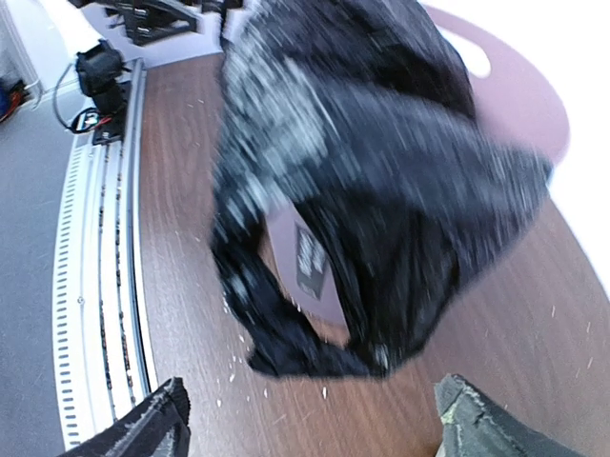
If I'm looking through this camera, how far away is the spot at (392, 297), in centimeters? 15.2 centimeters
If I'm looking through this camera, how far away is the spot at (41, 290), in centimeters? 34.8 centimeters
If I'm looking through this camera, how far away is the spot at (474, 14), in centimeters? 54.7 centimeters
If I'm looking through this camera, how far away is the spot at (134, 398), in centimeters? 29.9 centimeters
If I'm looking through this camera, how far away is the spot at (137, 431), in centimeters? 6.0 centimeters
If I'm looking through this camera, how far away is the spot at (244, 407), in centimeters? 30.9 centimeters
